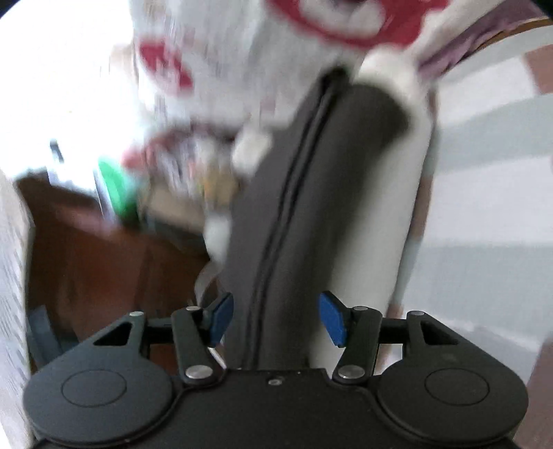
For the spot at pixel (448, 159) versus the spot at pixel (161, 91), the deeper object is the spot at pixel (161, 91).
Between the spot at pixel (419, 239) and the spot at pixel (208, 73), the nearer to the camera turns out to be the spot at pixel (419, 239).
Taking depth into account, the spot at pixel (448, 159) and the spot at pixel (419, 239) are 8.0 cm apart.
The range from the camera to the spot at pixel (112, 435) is 3.1 cm.
